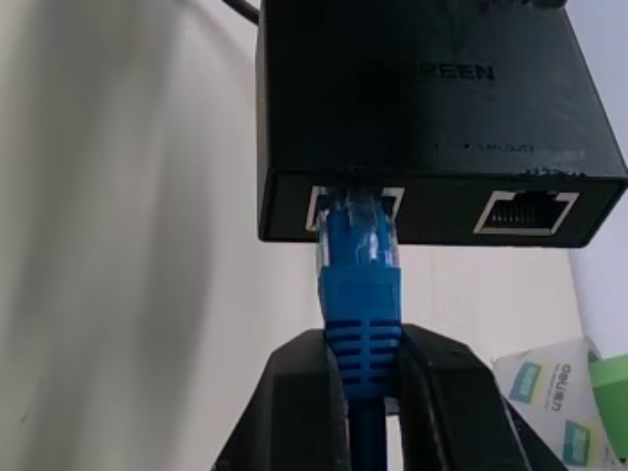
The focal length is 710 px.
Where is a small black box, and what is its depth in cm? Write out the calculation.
Location: (439, 99)
Edge pixels: (259, 110), (607, 119)
Size in the image = √((607 − 259)² + (119 − 110)²) = 348 px
Real size ≈ 6.3 cm
Depth = focal length × real size ÷ size in the image = 710 × 6.3 ÷ 348 = 12.9 cm
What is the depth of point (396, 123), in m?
0.122
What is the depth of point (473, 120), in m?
0.124
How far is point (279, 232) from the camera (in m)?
0.126
